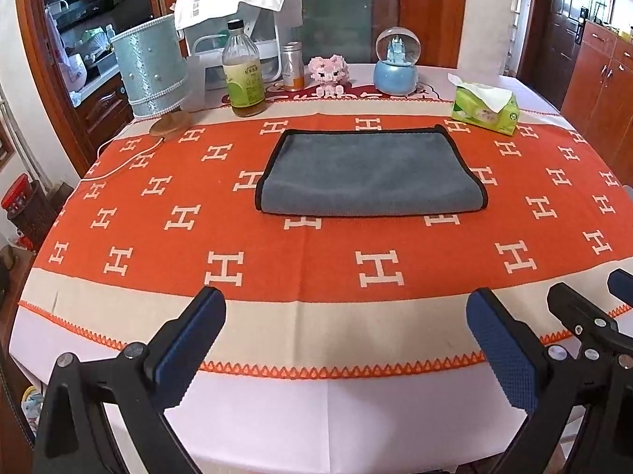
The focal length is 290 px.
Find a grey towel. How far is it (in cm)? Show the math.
Position in the image: (379, 173)
Edges: (263, 174), (469, 169)
Size in pixels = sqrt((469 - 263)^2 + (174 - 169)^2) = 206 px
Physical size: about 29.6 cm
Depth = focal length * physical size / size in pixels = 290 * 29.6 / 206 = 41.7 cm
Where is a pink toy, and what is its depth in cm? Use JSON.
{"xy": [330, 74], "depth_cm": 57.7}
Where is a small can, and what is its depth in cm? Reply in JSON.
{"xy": [293, 74], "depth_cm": 60.3}
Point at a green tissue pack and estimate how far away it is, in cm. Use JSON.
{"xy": [470, 107], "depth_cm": 49.0}
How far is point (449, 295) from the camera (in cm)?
28.1
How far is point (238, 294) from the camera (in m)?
0.284
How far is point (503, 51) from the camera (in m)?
0.723
